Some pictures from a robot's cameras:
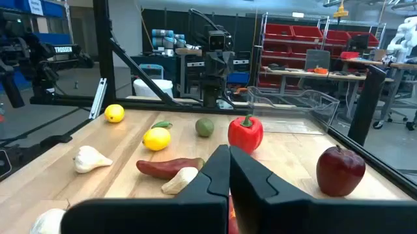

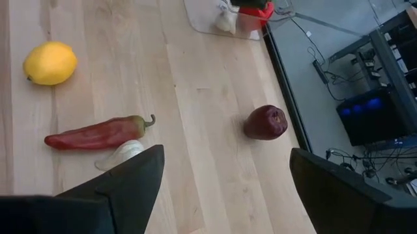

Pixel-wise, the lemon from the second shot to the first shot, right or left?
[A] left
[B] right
[B]
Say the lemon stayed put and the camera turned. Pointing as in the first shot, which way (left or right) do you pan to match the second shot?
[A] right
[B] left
[A]
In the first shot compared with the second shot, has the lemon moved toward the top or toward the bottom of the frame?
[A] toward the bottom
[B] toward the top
[A]
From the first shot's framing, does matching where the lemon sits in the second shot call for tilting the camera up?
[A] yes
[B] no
[B]
